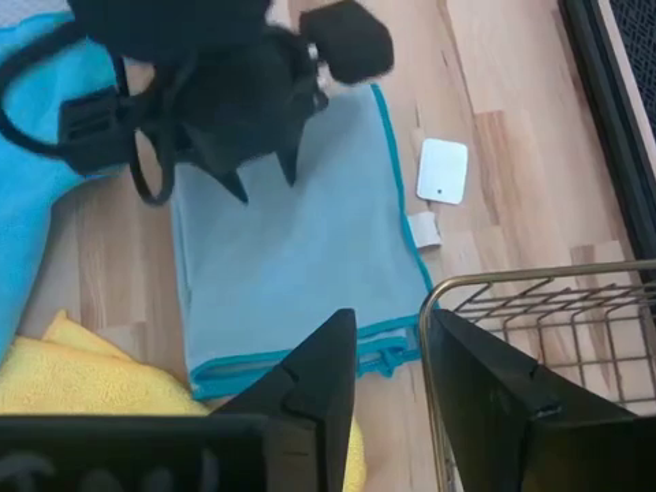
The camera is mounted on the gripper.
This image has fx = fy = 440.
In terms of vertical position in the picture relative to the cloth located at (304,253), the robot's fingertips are further down.
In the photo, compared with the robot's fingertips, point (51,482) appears lower.
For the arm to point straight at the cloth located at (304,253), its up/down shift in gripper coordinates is 6.0 cm down.
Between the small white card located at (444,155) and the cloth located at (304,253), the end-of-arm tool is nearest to the cloth.
